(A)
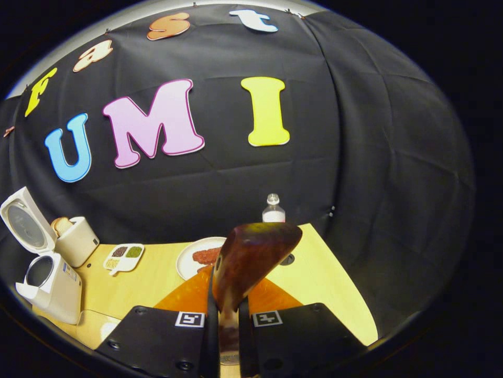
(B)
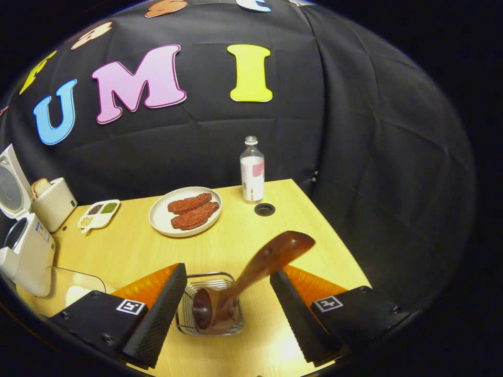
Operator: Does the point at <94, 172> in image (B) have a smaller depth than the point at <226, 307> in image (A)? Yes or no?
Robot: no
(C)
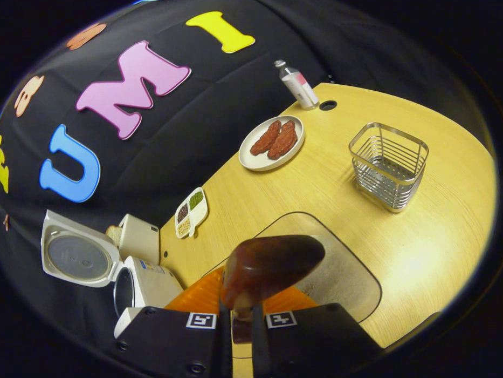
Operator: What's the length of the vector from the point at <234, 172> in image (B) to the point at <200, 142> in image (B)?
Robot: 19.8 centimetres
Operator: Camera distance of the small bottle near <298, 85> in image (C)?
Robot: 37.4 centimetres
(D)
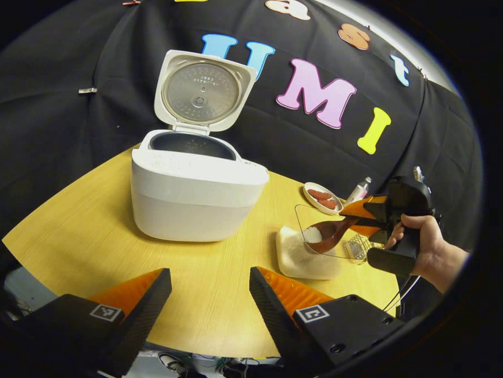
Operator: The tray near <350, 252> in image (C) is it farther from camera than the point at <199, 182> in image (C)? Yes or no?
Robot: no
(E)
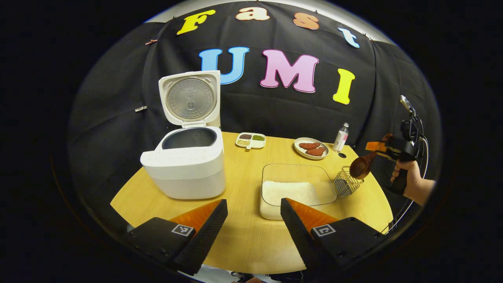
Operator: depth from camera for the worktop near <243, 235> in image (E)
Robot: 24.7 centimetres
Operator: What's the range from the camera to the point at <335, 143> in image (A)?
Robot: 67.5 centimetres
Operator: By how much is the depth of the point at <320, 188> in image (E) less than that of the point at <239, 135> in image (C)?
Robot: 29.0 centimetres
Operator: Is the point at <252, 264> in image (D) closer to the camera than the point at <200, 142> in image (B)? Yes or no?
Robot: yes
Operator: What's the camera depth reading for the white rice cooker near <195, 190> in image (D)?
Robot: 24.2 centimetres
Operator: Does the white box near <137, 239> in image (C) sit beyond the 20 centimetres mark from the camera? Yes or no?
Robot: yes
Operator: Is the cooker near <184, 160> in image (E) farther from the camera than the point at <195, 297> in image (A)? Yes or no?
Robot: yes
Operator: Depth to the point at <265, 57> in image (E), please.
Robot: 58.4 centimetres
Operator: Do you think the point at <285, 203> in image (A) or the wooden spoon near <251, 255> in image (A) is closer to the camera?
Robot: the wooden spoon near <251, 255> in image (A)
